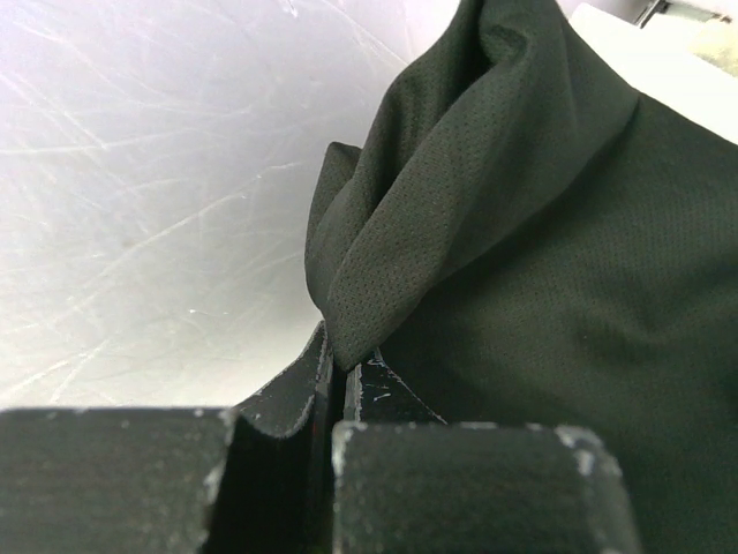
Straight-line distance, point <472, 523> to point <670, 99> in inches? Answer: 9.8 inches
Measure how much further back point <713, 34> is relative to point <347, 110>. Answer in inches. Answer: 1.8 inches
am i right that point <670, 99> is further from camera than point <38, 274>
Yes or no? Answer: Yes
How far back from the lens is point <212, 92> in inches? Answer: 6.4 inches
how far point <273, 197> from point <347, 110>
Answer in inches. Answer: 2.1 inches
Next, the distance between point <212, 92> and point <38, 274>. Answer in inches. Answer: 3.6 inches
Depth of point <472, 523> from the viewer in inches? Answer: 1.1 inches
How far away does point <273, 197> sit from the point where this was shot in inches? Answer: 8.2 inches
